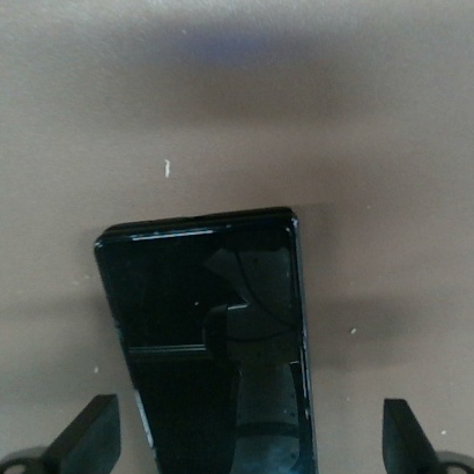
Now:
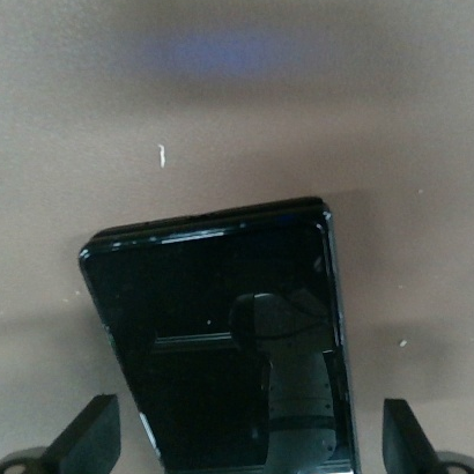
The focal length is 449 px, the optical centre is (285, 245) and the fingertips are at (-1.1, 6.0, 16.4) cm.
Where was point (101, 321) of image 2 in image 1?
[107, 303]
